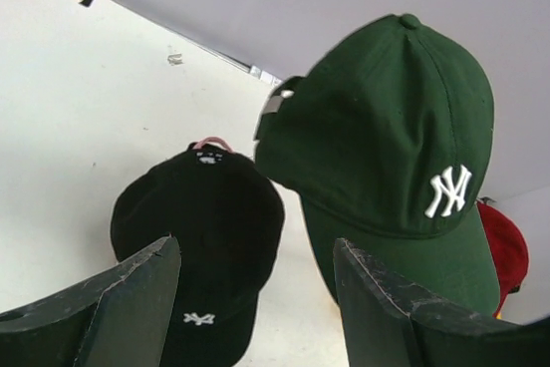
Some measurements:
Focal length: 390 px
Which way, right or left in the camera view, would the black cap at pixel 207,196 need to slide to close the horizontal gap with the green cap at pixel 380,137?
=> Right.
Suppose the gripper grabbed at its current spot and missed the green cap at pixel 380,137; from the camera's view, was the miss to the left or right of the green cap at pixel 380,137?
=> Left.
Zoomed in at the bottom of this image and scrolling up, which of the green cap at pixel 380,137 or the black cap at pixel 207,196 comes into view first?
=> The black cap.
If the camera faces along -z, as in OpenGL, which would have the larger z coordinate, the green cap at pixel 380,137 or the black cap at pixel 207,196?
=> The green cap.
